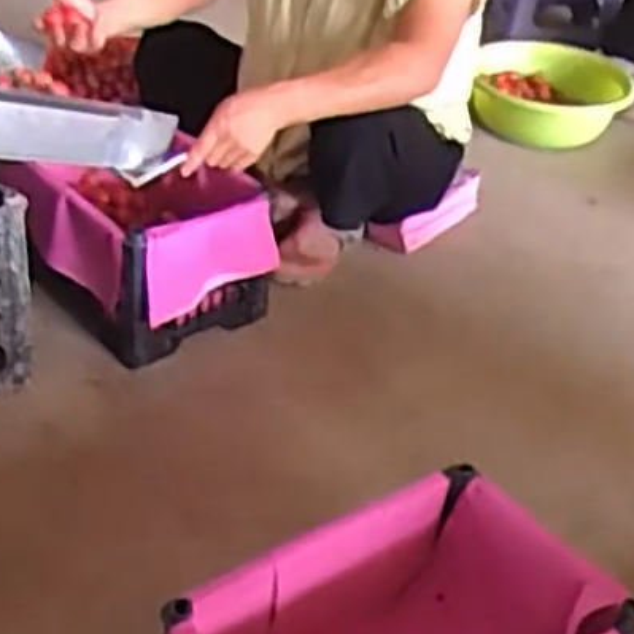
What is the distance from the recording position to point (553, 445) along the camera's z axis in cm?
163.1

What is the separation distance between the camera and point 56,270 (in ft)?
5.783

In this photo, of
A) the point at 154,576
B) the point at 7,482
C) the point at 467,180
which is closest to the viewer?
the point at 154,576

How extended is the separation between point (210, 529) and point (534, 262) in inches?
36.98

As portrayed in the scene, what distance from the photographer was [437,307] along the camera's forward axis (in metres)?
1.928

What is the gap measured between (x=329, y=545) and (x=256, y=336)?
2.318ft

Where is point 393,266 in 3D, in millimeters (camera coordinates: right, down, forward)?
(136, -89, 2021)

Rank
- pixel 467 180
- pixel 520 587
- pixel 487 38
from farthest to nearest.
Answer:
pixel 487 38
pixel 467 180
pixel 520 587

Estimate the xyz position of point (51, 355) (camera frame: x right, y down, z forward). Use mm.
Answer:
(-412, 60, 1685)

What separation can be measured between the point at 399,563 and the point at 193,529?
0.324 m

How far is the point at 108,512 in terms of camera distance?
141.5 centimetres

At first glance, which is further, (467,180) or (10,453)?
(467,180)

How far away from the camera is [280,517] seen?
142.7cm

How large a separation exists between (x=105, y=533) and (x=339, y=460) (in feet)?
1.103

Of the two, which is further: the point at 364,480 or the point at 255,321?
the point at 255,321

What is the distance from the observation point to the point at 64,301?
1.790 metres

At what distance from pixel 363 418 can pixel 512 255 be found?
2.175 ft

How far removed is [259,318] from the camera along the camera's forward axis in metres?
1.802

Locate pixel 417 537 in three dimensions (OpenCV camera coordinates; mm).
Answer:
(109, 241, 1186)

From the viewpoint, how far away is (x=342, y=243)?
1.989m

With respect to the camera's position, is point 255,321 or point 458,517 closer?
point 458,517

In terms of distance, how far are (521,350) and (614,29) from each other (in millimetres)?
1244

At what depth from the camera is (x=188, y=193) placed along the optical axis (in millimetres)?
1765
